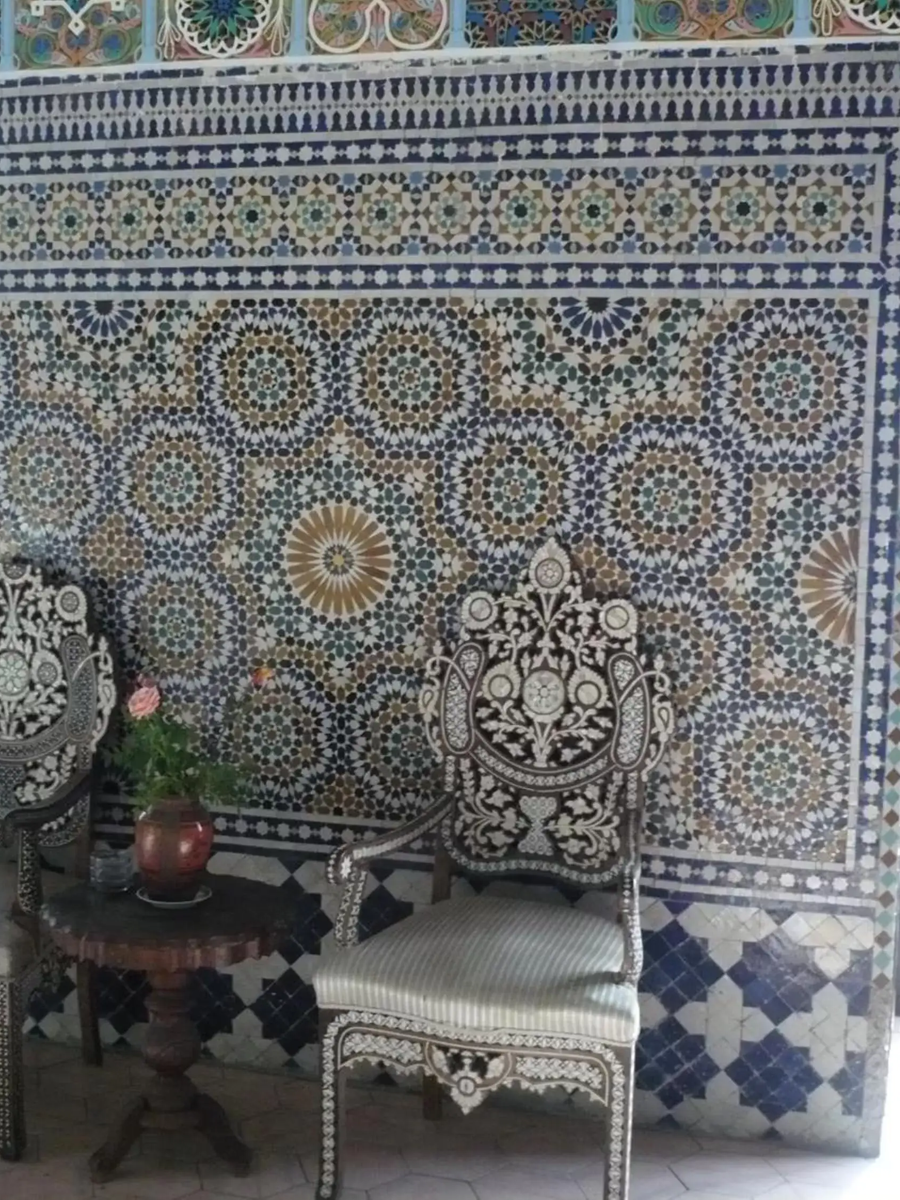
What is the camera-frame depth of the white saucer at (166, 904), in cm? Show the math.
Opposite edges: (136, 896), (213, 892)
Real size parallel to the image plane ≈ 17.6 cm
Size in pixels = √((213 − 136)² + (896 − 892)²) = 77 px
Focal length ≈ 1590 px
Distance = focal length × real size ÷ size in pixels = 1590 × 17.6 ÷ 77 = 363.4 cm
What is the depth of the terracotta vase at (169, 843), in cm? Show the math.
Opposite edges: (173, 799), (173, 901)
Real size parallel to the image plane ≈ 23.2 cm
Size in pixels = 901 − 799 = 102 px
Distance = focal length × real size ÷ size in pixels = 1590 × 23.2 ÷ 102 = 361.6 cm
